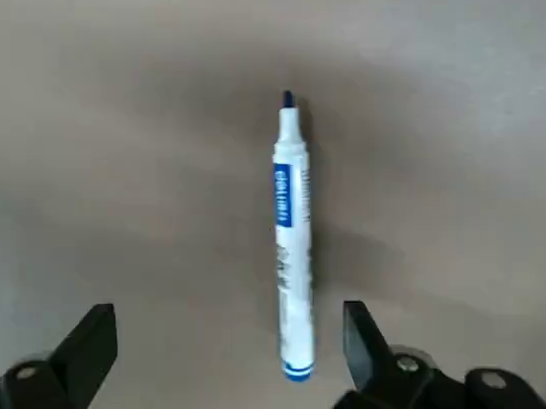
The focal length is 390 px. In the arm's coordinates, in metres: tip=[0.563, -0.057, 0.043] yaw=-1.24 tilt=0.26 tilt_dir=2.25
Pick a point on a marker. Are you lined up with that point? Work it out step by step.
Marker: pixel (292, 238)
Spot straight below the gripper: (256, 263)
Error right in the image ~ 0.019 m
Error up in the image ~ 0.019 m
Image right, in the arm's axes = (cos(yaw), sin(yaw)) = (cos(-1.24), sin(-1.24)) = (0.325, -0.946)
Image up, in the arm's axes = (-sin(yaw), cos(yaw)) = (0.946, 0.325)
Move = error right * image right + error up * image up = 0.019 * (0.325, -0.946) + 0.019 * (0.946, 0.325) = (0.024, -0.012) m
Goal = tip + move = (0.563, -0.057) + (0.024, -0.012) = (0.587, -0.069) m
Length of the move = sqrt(0.024**2 + (-0.012)**2) = 0.027 m
Lined up (within 0.02 m)? 0.027 >= 0.02, so no
